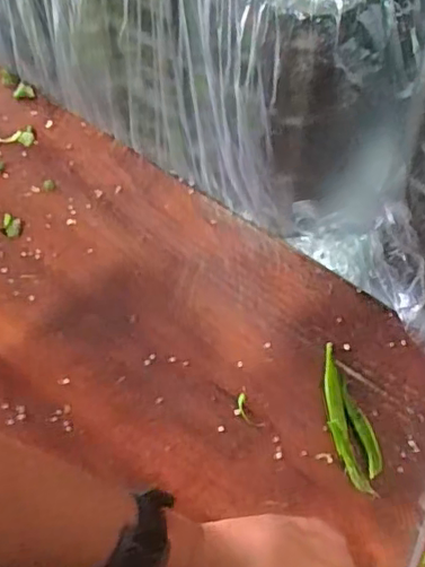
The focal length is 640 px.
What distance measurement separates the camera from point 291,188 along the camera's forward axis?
1.840 feet

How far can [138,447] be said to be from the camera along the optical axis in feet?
1.702

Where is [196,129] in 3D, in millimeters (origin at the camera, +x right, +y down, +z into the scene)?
(-13, -141, 581)

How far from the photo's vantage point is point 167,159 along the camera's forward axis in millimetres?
668

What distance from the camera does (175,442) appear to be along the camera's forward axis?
52.0cm

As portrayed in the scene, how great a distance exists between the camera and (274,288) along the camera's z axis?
580mm

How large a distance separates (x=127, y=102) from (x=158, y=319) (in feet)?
0.723

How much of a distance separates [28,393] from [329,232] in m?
0.295

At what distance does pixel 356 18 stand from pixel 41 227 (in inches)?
13.99

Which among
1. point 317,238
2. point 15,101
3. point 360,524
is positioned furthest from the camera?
point 15,101

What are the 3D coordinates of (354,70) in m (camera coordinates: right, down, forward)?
(0.093, -0.140, 0.405)

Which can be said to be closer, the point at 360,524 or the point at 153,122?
the point at 360,524

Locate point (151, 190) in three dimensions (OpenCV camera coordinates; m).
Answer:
(-0.058, -0.093, 0.637)

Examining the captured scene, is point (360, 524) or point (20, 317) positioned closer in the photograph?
point (360, 524)

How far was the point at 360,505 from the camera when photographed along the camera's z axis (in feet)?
1.600

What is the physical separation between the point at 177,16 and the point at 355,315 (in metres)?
0.289

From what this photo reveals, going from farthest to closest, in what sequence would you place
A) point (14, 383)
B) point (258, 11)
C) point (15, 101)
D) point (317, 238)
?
1. point (15, 101)
2. point (317, 238)
3. point (14, 383)
4. point (258, 11)

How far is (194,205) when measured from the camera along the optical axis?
2.057 ft

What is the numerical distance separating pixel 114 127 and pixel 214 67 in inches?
8.34

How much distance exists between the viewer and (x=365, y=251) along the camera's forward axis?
60.2 centimetres

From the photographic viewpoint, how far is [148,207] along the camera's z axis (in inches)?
24.77

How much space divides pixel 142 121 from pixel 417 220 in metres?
0.306

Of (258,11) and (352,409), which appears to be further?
(352,409)
